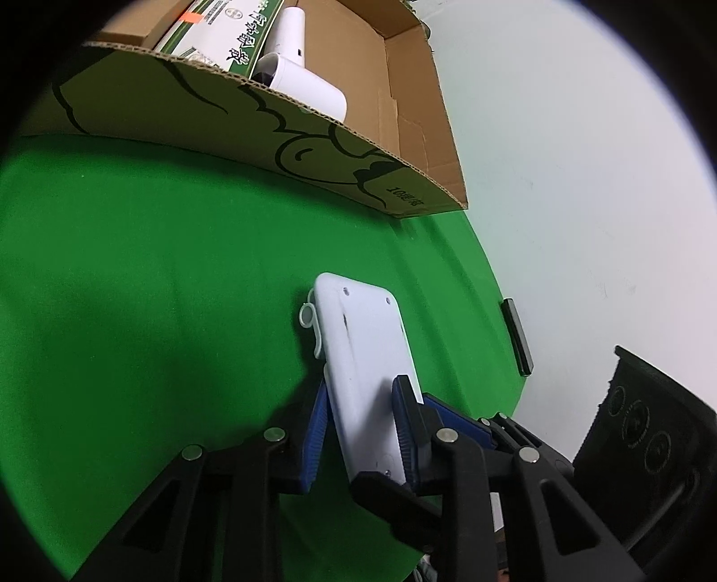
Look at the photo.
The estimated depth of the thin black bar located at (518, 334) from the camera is 19.9 in.
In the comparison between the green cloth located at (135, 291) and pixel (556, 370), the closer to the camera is the green cloth located at (135, 291).
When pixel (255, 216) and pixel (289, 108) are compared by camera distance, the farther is pixel (255, 216).
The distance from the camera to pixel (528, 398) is 22.3 in.
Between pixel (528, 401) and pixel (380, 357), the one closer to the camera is pixel (380, 357).
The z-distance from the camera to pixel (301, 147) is 5.0 in.
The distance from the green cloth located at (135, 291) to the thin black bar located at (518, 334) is 23.4 in.
